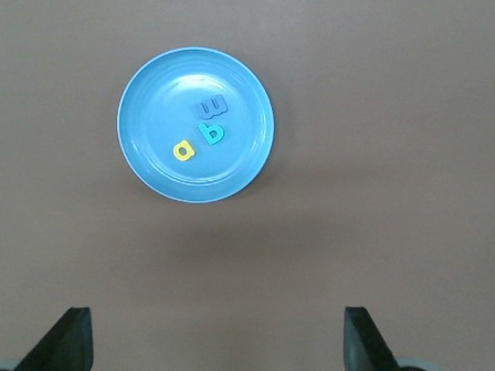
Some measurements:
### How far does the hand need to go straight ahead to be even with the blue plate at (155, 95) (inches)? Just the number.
16

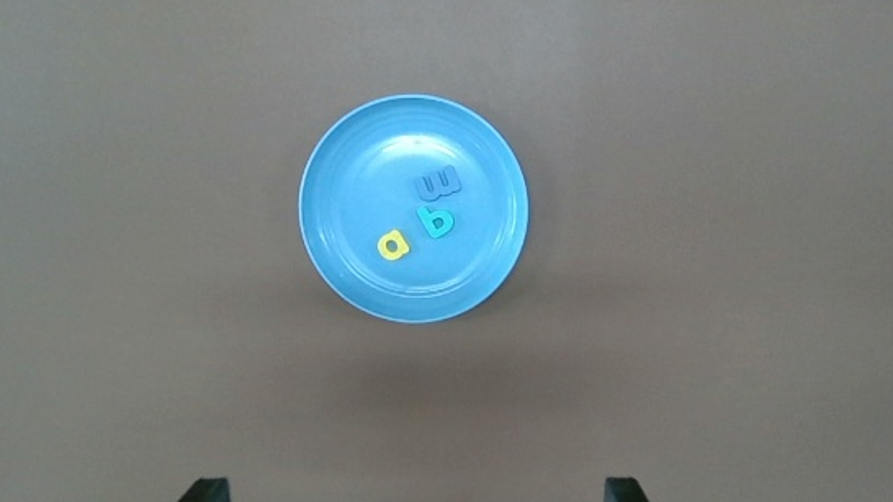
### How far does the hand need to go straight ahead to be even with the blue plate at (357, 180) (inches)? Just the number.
16

